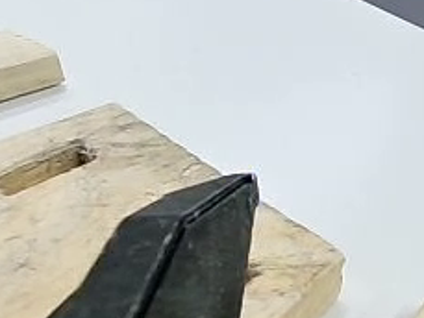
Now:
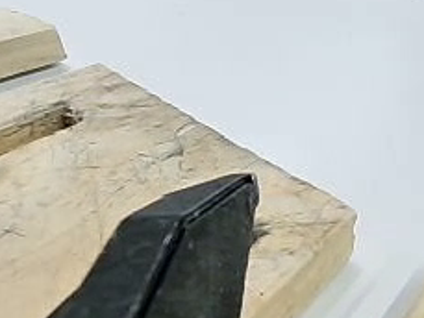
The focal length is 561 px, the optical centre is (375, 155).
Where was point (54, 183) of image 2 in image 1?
[66, 220]
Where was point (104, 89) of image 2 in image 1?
[118, 128]
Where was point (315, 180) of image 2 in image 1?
[307, 224]
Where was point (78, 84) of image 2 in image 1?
[94, 122]
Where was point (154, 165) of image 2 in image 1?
hidden
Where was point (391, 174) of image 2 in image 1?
[383, 215]
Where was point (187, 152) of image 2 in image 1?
hidden
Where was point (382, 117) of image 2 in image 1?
[378, 158]
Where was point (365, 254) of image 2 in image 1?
[352, 294]
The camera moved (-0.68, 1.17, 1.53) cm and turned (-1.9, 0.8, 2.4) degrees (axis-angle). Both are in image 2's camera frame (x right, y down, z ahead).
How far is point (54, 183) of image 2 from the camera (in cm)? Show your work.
Match in image 1: (66, 220)
Lens distortion: small
With the camera's turn undone = (66, 220) rotated by (1.9, -0.8, -2.4) degrees = (60, 215)
Disparity in y = 215 - 183 = 32 px
Pixels from centre = 215 - 155 = 60 px
Depth = (focal length × move down - pixels from centre × move ahead) / disparity = (561 × 1.17 - 60 × 1.53) / 32 = (656.37 - 91.8) / 32 = 564.57 / 32 = 17.6 cm
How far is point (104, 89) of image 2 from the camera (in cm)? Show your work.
Match in image 1: (118, 128)
Lens distortion: small
With the camera's turn undone = (118, 128) rotated by (1.9, -0.8, -2.4) degrees = (107, 120)
Disparity in y = 120 - 89 = 31 px
Pixels from centre = 120 - 155 = -35 px
Depth = (focal length × move down - pixels from centre × move ahead) / disparity = (561 × 1.17 - (-35) × 1.53) / 31 = (656.37 - (-53.55)) / 31 = 709.92 / 31 = 22.9 cm
